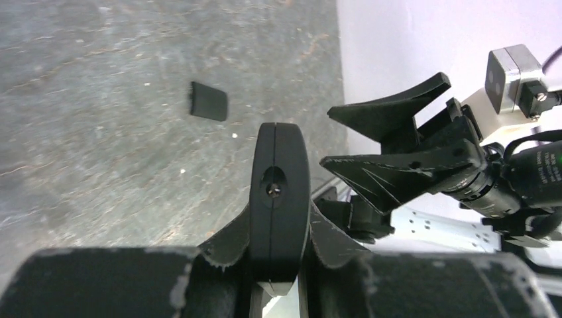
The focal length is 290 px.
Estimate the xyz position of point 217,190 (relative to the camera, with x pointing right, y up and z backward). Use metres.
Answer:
(-0.086, -0.040, -0.360)

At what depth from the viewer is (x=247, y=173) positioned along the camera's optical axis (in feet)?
1.36

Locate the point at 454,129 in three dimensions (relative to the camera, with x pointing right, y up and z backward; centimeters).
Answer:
(14.9, 2.6, -24.9)

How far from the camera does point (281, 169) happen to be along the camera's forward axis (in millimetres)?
75

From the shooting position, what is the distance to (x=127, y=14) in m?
0.26

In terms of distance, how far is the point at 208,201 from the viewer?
0.35 m

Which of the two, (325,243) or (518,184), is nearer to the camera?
(325,243)

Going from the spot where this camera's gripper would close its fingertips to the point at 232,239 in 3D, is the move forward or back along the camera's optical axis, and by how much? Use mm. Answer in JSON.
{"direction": "back", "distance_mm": 64}

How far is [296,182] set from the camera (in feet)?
0.24

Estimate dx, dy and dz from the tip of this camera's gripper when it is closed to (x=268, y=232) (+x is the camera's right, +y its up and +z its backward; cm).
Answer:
(-0.2, 0.1, 7.8)

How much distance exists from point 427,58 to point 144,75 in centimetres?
67.6

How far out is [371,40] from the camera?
759 millimetres

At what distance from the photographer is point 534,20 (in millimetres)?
595

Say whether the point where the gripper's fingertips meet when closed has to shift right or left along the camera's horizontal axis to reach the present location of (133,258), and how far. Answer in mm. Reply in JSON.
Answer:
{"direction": "left", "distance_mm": 16}

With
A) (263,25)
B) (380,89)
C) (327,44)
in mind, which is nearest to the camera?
(263,25)

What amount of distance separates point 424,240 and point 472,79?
0.42m

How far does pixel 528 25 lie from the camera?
1.975ft

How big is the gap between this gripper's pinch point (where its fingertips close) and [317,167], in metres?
0.48

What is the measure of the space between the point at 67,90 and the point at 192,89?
0.411 ft

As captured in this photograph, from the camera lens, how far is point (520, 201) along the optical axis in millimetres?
284

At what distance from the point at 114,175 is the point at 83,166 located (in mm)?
26

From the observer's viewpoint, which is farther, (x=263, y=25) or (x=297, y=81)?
(x=297, y=81)

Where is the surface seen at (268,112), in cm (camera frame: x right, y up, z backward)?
(-2.8, 7.5, -46.0)

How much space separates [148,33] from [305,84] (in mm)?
344

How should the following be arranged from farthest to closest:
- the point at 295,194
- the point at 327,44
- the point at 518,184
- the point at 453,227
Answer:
the point at 327,44, the point at 453,227, the point at 518,184, the point at 295,194

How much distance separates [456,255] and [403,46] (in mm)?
805
